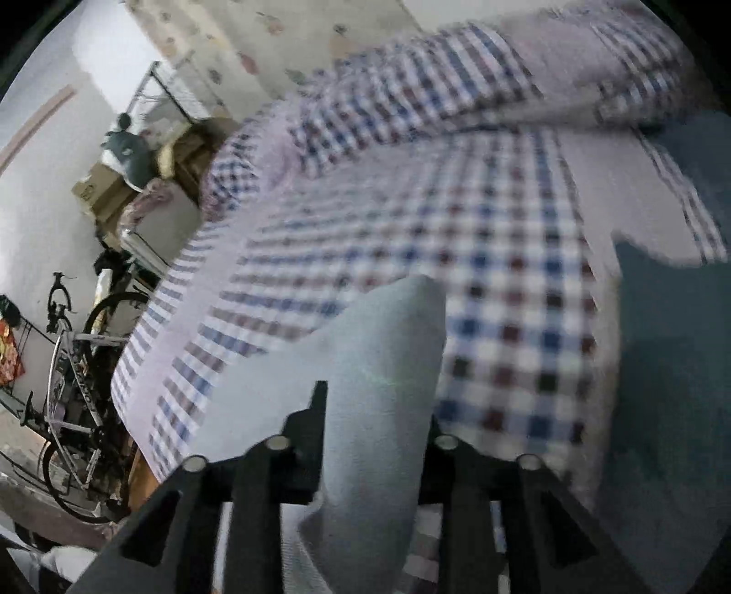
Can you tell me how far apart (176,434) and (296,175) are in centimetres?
71.4

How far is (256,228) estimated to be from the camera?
65.5 cm

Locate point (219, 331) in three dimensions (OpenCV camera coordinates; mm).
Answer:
(-269, 23, 487)

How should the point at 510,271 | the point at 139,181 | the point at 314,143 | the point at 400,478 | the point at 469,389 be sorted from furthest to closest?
the point at 139,181
the point at 314,143
the point at 510,271
the point at 469,389
the point at 400,478

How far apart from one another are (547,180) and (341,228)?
0.38 metres

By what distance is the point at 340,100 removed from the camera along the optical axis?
21.86 inches

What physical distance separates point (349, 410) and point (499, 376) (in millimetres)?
231

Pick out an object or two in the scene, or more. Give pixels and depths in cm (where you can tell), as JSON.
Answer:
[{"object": "checked sheet", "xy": [479, 228], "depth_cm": 36.6}, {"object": "bicycle", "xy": [77, 357]}, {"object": "garment", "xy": [389, 342], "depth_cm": 8.7}]

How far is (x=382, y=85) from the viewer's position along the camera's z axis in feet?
1.62

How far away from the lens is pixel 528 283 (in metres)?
0.30

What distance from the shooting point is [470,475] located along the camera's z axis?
0.06 metres

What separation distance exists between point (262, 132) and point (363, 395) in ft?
2.87

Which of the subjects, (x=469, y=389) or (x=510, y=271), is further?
(x=510, y=271)

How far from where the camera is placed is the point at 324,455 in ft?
0.24

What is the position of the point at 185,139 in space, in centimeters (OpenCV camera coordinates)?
(-99.0, -101.0, 112.2)

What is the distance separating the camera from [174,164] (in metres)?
1.11

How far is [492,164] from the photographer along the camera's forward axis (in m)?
0.43

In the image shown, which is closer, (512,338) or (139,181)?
(512,338)
